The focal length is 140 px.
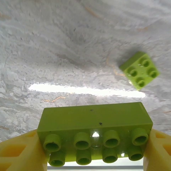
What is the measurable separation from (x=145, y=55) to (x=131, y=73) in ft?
0.078

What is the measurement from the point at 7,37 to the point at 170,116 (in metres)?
0.234

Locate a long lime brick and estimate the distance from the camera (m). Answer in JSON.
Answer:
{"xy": [94, 123], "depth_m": 0.079}

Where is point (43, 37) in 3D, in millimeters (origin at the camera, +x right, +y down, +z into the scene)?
(-45, -52, 153)

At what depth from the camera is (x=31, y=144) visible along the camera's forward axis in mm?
71

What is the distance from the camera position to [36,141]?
0.075m

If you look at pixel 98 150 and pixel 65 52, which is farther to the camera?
pixel 65 52

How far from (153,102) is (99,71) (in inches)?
3.48

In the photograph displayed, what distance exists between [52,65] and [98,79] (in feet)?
0.185

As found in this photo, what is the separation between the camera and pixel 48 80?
0.560 ft

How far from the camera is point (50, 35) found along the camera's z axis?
0.153 metres

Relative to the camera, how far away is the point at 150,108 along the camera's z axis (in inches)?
7.49

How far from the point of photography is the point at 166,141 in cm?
6.9

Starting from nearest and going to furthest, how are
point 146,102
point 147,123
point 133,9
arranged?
point 147,123 → point 133,9 → point 146,102

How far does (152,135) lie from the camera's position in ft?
0.253

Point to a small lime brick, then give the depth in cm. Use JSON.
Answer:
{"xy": [140, 69], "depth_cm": 15.0}

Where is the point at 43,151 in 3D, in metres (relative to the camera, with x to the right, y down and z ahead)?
(-0.025, 0.039, 0.083)

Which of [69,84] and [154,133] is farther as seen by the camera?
[69,84]

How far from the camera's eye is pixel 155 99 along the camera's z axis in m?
0.186
